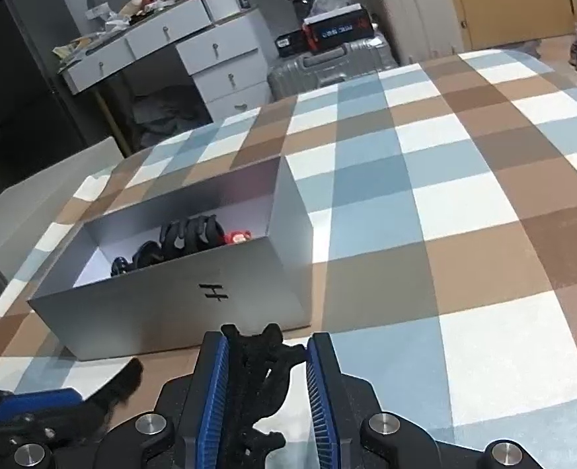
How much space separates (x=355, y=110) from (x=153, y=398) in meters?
0.393

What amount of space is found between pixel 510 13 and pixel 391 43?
882mm

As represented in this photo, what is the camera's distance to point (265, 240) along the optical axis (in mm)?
192

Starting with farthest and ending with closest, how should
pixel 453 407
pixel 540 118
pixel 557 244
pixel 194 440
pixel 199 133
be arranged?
1. pixel 199 133
2. pixel 540 118
3. pixel 557 244
4. pixel 453 407
5. pixel 194 440

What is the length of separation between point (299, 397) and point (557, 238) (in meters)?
0.171

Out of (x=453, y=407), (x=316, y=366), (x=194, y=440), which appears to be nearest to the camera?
(x=194, y=440)

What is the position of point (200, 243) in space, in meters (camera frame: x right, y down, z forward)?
(-0.060, 0.006, 0.274)

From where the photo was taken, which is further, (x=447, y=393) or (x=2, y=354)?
(x=2, y=354)

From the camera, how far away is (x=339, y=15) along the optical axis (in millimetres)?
1281

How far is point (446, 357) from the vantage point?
0.574ft

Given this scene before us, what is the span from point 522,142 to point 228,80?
5.224 feet

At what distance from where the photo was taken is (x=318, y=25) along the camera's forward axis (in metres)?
1.310

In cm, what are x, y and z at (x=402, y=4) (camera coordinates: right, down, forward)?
(45.6, -89.4, 136.9)

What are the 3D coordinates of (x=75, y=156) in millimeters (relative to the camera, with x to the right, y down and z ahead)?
(-422, -157, 720)

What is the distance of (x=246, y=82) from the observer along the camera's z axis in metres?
1.693

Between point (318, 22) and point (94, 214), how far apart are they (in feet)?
3.708

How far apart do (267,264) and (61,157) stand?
2.188 metres

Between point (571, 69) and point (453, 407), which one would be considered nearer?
point (453, 407)

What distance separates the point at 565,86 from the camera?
344mm

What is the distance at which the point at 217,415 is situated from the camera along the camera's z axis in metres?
0.089

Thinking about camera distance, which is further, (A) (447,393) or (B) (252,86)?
(B) (252,86)

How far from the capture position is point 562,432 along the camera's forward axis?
0.121 m

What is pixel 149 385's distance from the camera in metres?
0.226
